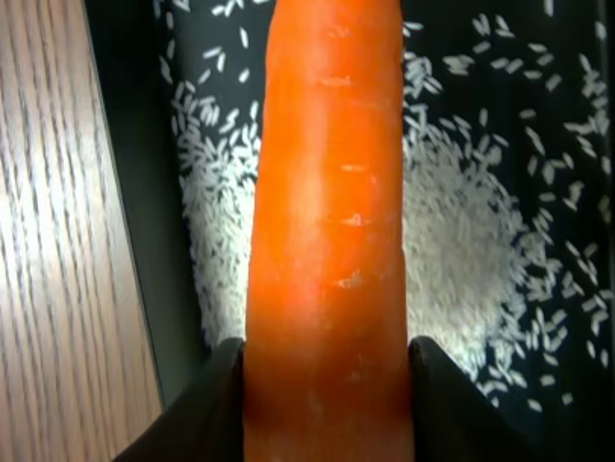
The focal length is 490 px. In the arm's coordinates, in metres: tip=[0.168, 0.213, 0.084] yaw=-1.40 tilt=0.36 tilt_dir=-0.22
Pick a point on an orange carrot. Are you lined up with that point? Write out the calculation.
Orange carrot: pixel (327, 144)
Spot straight below the gripper: (326, 363)
Error right in the image ≈ -0.001 m
Error up in the image ≈ 0.043 m
Image right, in the arm's axes = (cos(yaw), sin(yaw)) = (cos(-1.40), sin(-1.40)) = (0.170, -0.985)
Image up, in the arm's axes = (-sin(yaw), cos(yaw)) = (0.985, 0.170)
Move = error right × image right + error up × image up = -0.001 × (0.170, -0.985) + 0.043 × (0.985, 0.170) = (0.042, 0.008) m
Goal = tip + move = (0.168, 0.213) + (0.042, 0.008) = (0.210, 0.221) m
Distance to move = √(0.042² + 0.008²) = 0.043 m
Lined up (within 0.02 m)? 0.043 ≥ 0.02, so no
